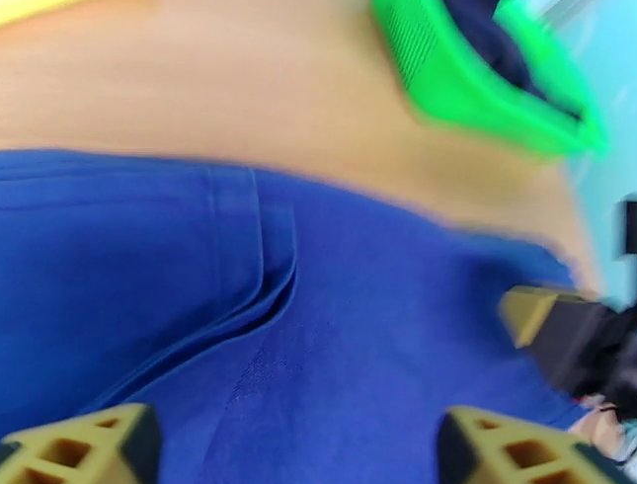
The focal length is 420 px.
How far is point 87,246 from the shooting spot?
183 mm

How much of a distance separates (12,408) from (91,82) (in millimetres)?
212

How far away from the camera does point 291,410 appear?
20.9 cm

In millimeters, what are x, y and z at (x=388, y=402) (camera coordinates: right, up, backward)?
(44, -99, -241)

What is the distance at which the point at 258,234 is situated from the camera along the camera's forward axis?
0.224 m

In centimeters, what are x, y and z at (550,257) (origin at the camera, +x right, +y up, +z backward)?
(26.1, -1.9, -41.0)

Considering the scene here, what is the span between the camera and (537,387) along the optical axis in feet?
1.060

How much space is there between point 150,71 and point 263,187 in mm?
130

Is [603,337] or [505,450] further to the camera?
[603,337]

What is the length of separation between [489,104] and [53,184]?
34.3 centimetres

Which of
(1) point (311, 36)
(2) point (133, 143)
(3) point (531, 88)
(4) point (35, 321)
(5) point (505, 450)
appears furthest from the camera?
(3) point (531, 88)

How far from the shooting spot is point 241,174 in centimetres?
22.9

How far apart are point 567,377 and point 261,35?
1.160 feet

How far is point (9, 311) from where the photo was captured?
15.6 centimetres

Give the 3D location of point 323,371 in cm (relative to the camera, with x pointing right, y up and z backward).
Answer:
(0.3, -7.2, -22.4)

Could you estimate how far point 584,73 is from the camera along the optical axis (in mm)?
573

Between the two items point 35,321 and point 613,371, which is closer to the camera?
point 35,321

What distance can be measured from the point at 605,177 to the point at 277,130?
1.905ft

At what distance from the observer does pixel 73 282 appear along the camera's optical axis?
0.575 ft

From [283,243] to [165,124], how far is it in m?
0.115

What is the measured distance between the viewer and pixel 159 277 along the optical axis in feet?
0.641

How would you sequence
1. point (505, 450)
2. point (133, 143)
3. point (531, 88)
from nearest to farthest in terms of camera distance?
point (505, 450) < point (133, 143) < point (531, 88)

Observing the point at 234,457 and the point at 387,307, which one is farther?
the point at 387,307
